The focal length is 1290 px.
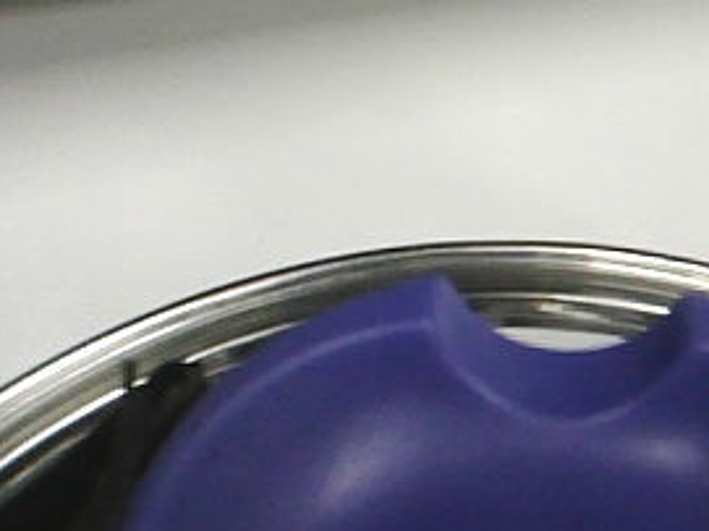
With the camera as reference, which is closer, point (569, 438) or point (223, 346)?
point (569, 438)

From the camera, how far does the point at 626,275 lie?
16.7cm

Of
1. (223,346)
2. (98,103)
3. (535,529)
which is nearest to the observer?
(535,529)

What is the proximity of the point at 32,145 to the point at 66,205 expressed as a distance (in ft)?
0.070

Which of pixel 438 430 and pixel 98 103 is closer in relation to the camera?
pixel 438 430

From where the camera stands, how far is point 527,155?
0.434 meters

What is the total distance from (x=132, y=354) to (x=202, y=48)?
0.770 ft

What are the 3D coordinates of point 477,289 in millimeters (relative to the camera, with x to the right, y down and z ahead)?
(15, 3, 164)

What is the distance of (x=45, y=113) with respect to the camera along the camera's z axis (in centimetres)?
37.2

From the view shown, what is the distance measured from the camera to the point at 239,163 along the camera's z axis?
400mm

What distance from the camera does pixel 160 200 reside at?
1.300ft

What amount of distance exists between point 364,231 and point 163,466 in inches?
13.31

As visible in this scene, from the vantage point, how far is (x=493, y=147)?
0.428 meters

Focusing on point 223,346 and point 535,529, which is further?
point 223,346

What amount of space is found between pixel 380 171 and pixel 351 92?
0.098 feet

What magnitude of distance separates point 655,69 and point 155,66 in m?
0.171

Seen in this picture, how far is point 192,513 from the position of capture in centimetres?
8.8

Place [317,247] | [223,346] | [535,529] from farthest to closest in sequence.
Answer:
[317,247], [223,346], [535,529]

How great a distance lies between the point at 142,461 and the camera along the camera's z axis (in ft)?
0.300

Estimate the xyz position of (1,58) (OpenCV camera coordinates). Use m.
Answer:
(-0.094, -0.056, 0.360)

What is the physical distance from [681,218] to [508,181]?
76mm

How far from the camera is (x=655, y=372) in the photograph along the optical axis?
93mm

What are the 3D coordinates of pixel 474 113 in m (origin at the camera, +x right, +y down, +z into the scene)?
(0.039, -0.049, 0.420)
